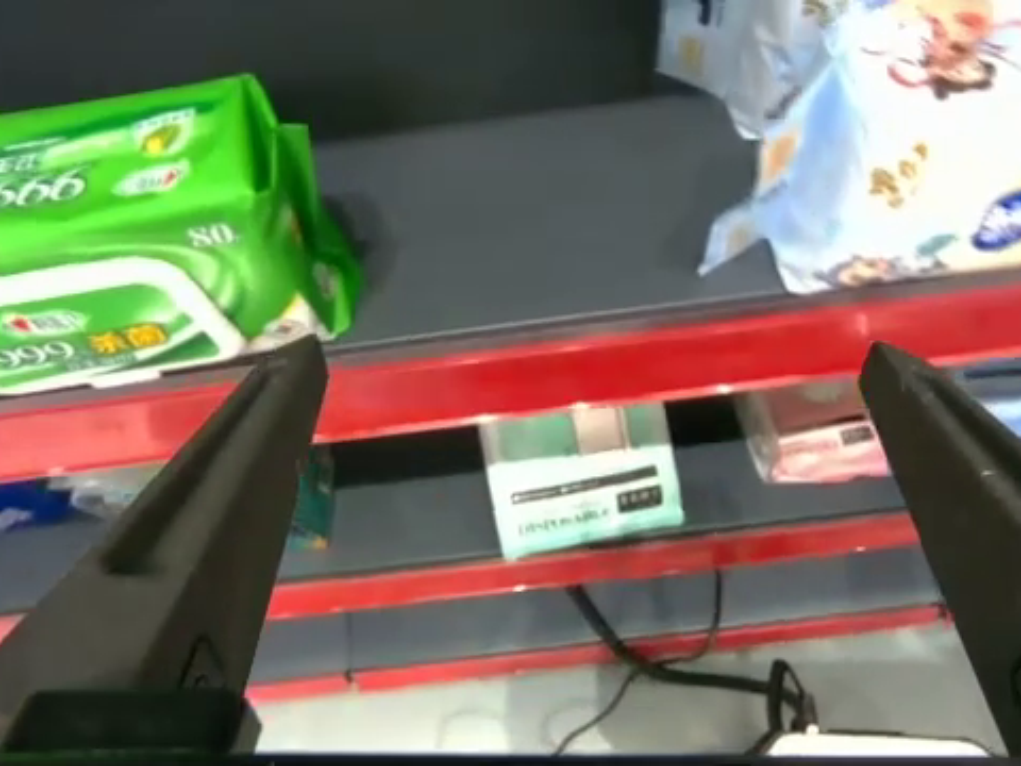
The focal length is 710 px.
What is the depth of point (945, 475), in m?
0.101
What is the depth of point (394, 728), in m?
1.067
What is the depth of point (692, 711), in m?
1.081
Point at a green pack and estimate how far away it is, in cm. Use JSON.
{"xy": [79, 235], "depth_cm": 23.1}
